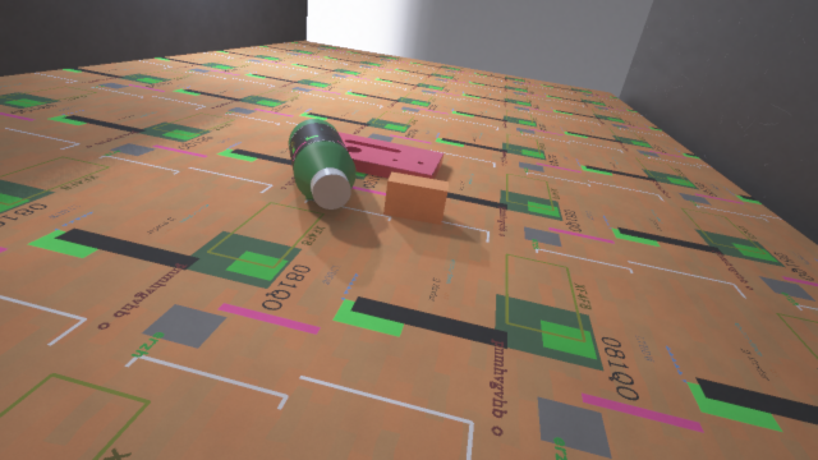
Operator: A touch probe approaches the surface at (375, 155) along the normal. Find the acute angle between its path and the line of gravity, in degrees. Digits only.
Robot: 2
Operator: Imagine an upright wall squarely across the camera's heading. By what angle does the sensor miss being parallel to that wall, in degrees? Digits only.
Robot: 28
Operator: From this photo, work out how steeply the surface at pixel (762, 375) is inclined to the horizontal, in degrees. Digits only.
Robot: 0
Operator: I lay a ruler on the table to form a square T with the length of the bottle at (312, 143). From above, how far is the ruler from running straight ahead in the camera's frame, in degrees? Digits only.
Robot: 73
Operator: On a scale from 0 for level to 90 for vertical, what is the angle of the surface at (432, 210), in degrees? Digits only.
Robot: 90
